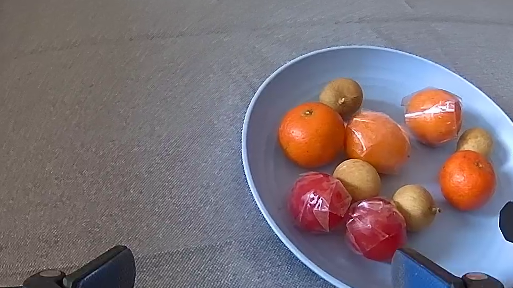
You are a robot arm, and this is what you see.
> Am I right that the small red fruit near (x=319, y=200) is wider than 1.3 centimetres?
yes
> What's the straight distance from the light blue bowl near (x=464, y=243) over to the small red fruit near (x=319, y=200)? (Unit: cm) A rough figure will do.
10 centimetres
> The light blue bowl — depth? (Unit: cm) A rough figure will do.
21 centimetres
